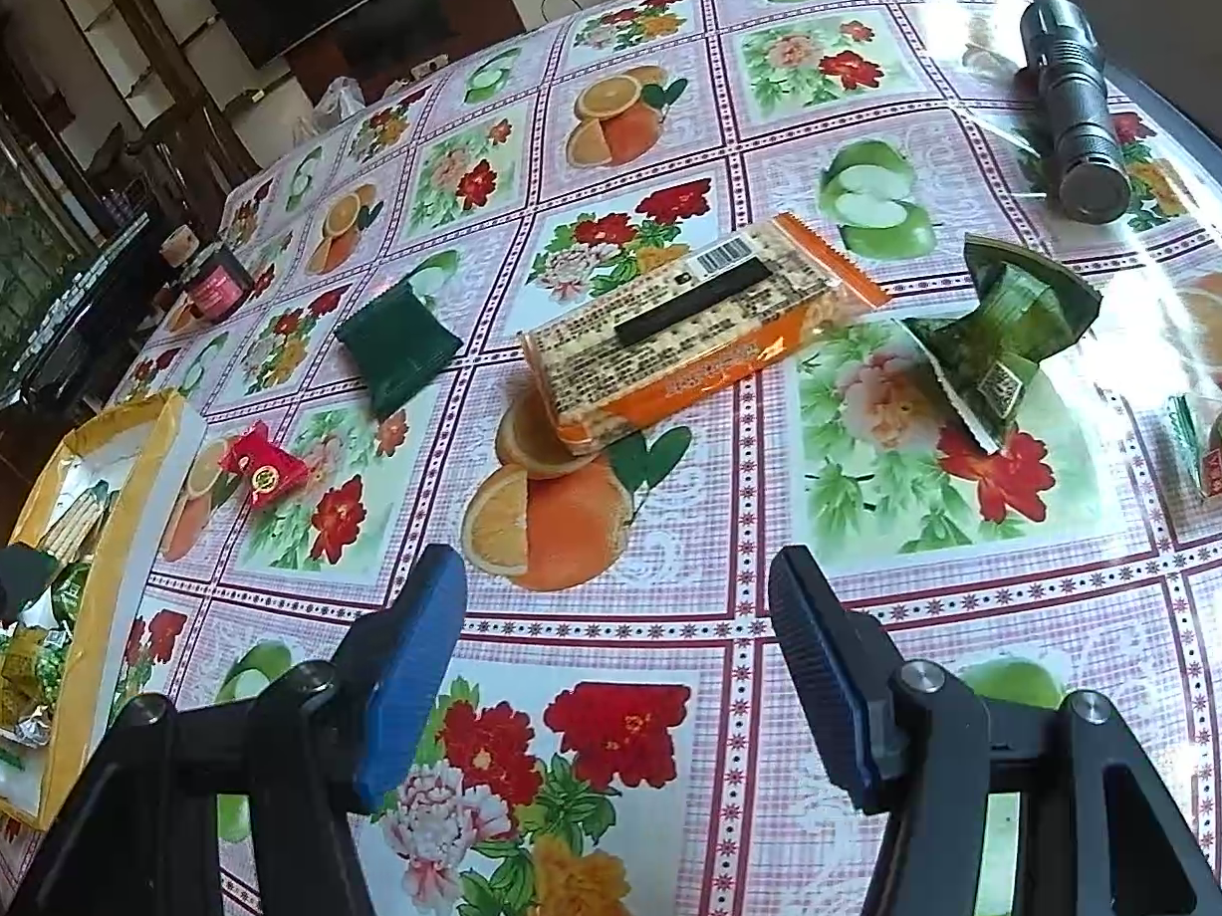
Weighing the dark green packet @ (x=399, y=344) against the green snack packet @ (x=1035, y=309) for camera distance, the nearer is the green snack packet.
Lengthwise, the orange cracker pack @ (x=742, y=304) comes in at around 11.6 centimeters.
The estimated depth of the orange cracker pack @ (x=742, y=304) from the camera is 20.0 centimeters.
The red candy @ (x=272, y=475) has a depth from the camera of 25.1 centimeters.
